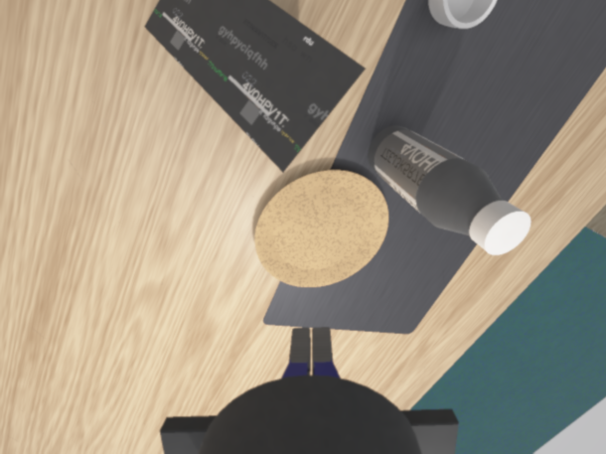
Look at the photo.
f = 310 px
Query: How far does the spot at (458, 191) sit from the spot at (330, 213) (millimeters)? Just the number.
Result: 140
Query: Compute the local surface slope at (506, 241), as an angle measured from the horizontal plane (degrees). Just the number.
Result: 0
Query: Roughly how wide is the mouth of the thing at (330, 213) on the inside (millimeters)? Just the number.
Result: 135
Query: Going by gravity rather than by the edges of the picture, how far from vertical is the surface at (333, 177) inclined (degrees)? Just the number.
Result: 64
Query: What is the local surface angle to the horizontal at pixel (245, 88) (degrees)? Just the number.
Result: 55
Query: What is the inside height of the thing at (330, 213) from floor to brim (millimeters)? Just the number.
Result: 8
